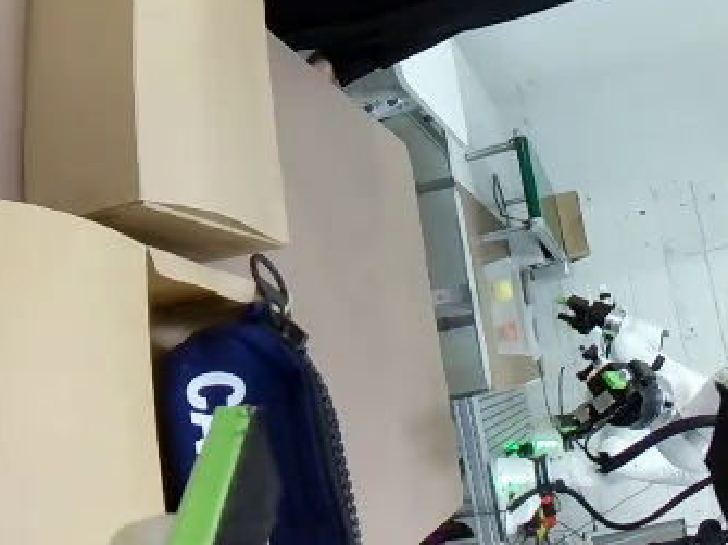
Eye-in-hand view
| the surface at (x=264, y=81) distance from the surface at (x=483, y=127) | 75.5 in. |
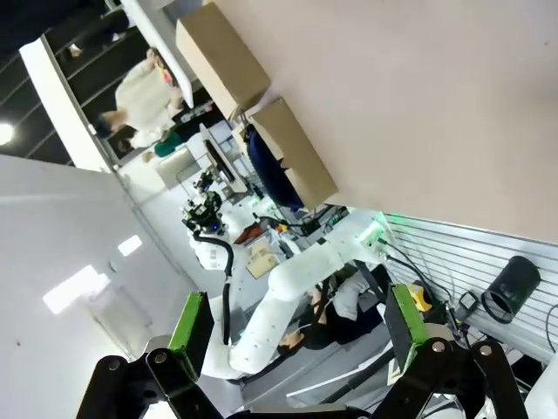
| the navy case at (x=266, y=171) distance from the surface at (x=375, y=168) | 10.5 in. |
